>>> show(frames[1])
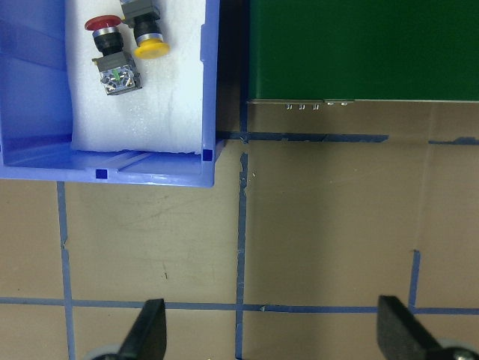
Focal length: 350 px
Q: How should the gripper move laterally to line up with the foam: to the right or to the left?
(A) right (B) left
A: (B) left
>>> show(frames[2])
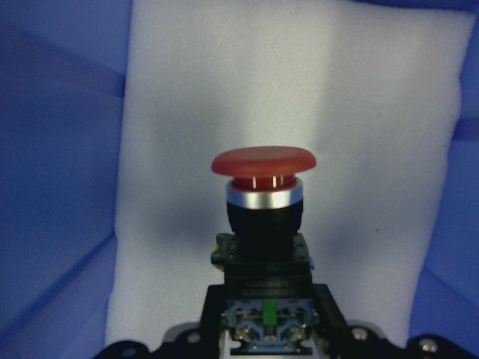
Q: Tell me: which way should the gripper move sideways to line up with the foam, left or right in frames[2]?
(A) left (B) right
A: (B) right
